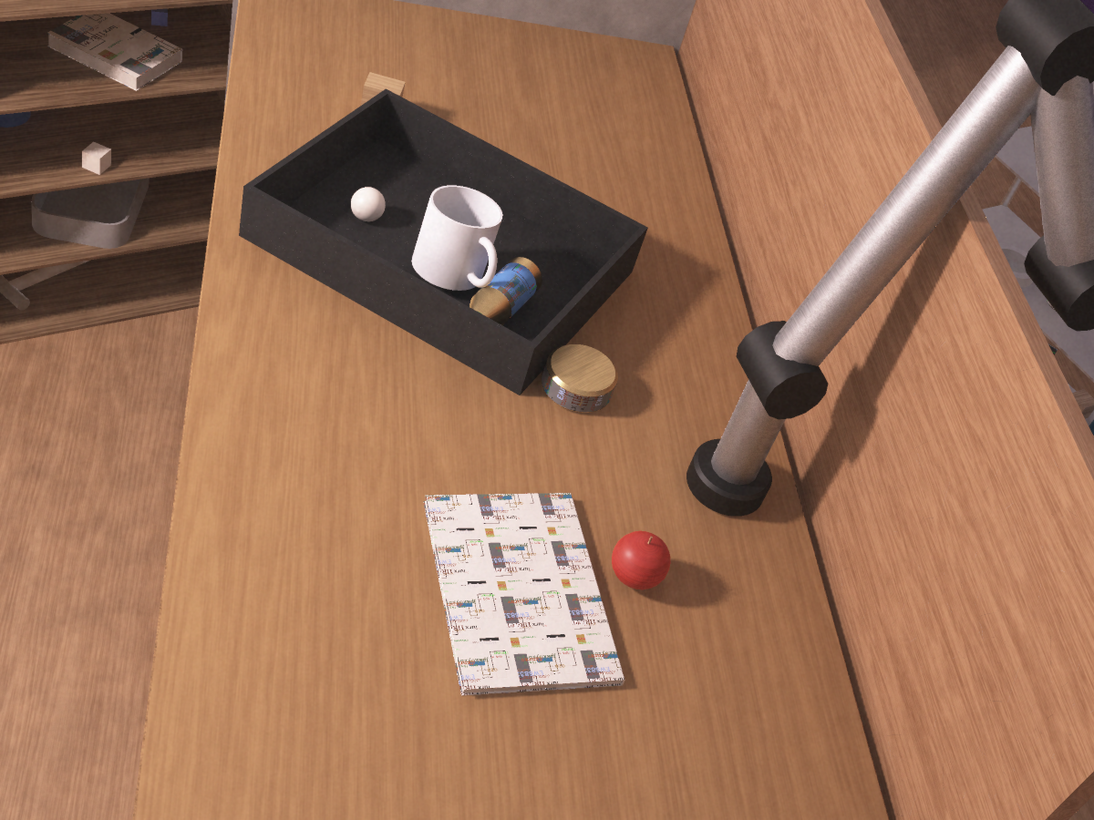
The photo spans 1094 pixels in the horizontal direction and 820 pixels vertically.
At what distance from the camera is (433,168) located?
1.841 m

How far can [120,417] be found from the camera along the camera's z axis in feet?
8.470

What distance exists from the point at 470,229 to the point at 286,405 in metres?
0.303

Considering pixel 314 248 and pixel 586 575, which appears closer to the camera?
pixel 586 575

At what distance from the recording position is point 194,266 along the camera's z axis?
2906 millimetres

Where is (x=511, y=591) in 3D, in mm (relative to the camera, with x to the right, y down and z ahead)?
(-35, 181, 1368)

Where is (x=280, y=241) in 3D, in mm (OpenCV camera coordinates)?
(-316, -199, 1631)

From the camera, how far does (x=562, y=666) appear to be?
131.9 cm

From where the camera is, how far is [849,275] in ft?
4.354

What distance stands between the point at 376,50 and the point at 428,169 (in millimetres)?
286

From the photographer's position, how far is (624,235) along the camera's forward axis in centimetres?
175.1

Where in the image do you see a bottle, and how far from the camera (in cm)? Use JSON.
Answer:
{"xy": [508, 290], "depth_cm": 162.6}

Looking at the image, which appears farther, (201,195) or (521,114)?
(201,195)

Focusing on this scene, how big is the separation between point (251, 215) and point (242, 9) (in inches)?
20.72

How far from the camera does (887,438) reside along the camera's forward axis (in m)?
1.401

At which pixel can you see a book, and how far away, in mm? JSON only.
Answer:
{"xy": [520, 594], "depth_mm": 1368}

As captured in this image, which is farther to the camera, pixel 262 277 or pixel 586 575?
pixel 262 277

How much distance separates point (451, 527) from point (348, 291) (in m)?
0.364

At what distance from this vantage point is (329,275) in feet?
5.323
